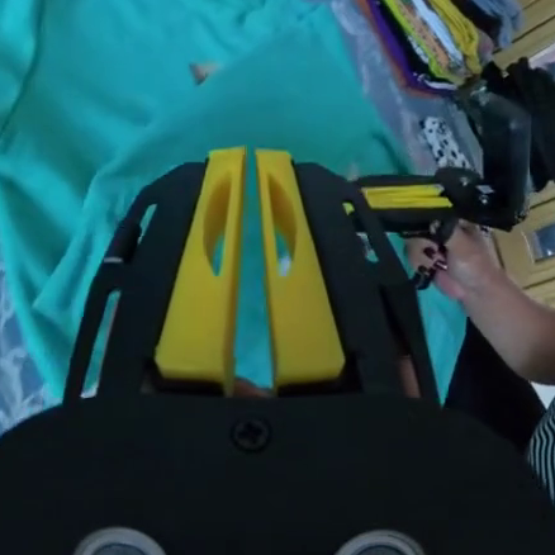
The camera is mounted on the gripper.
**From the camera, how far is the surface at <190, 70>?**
0.484 metres.

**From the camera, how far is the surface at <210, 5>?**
0.530 metres.

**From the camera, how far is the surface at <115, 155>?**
0.369 metres.

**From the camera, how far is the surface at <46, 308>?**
0.293 metres.

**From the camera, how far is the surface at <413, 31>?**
1.111 metres.

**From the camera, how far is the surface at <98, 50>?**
0.368 metres.

